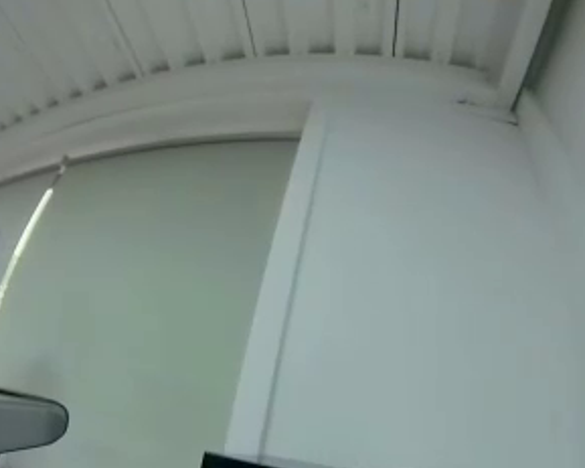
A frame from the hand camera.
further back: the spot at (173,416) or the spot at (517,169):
The spot at (517,169)
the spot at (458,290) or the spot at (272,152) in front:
The spot at (458,290)
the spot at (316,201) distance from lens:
1.3 meters
